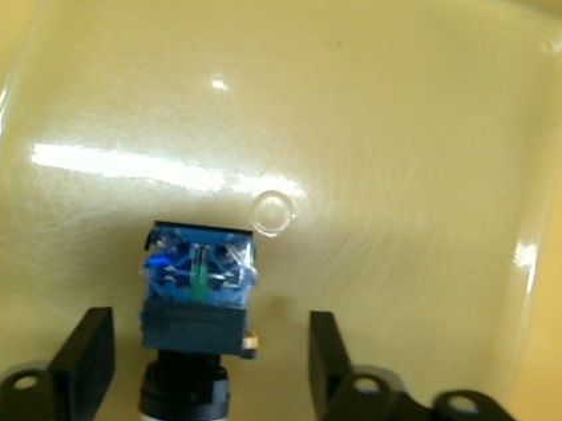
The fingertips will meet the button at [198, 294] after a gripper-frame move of 0.5 centimeters left, 1.3 centimeters up and 0.3 centimeters forward.
